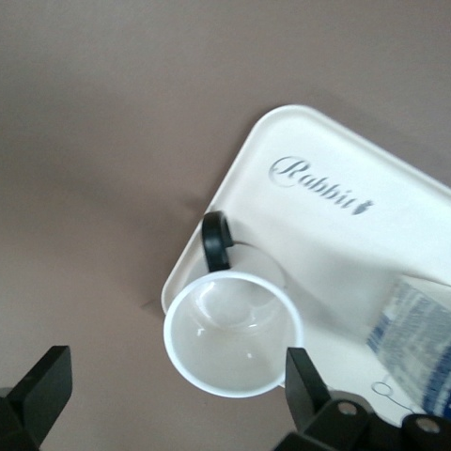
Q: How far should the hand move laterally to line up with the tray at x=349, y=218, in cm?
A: 13.5 to the right
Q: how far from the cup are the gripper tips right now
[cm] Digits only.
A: 18.2
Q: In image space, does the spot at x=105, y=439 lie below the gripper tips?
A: yes
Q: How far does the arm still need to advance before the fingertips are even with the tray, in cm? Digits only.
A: 14.8
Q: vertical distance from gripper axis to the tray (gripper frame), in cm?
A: 5.9 up
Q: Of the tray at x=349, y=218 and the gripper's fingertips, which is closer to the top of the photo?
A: the tray at x=349, y=218
